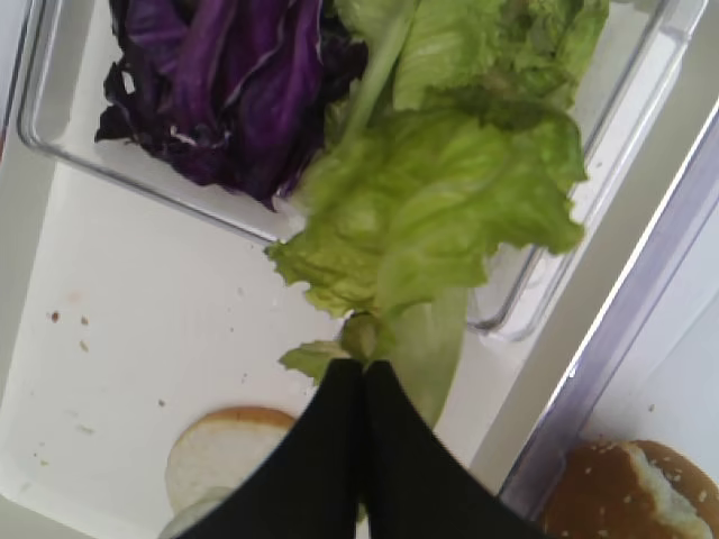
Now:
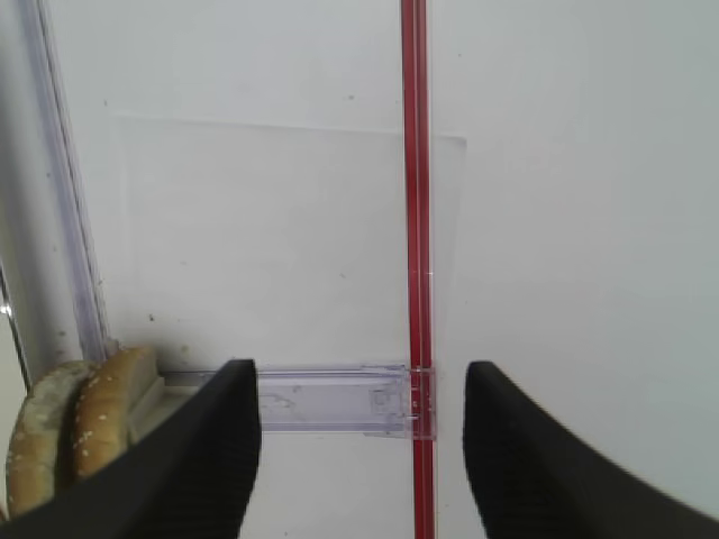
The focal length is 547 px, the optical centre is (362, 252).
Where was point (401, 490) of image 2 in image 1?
out of view
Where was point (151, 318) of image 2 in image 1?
[649, 409]
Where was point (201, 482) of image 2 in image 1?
on the gripper
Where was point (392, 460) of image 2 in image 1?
out of view
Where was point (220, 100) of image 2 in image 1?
out of view
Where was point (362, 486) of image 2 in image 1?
out of view
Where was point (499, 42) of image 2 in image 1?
out of view
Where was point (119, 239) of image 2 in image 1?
[682, 325]
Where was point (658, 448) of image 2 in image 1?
out of view
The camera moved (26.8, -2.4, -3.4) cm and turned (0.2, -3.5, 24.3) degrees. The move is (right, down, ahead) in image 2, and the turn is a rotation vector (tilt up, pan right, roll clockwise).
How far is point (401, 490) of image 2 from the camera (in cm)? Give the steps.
In image 1: out of view, so can't triangulate
Estimated depth ≈ 29.2 cm
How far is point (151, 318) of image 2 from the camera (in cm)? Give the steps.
In image 1: (649, 409)
Lens distortion: small
With the camera's turn undone = (649, 409) rotated by (-0.2, 3.5, -24.3) degrees = (734, 273)
Disparity in x = 734 − 151 = 583 px
Pixels from centre = 734 − 362 = 372 px
Depth = (focal length × move right − pixels from centre × move ahead) ÷ disparity = (547 × 26.8 − 372 × (-3.4)) ÷ 583 = (14659.6 − (-1264.8)) ÷ 583 = 15924.4 ÷ 583 = 27.3 cm
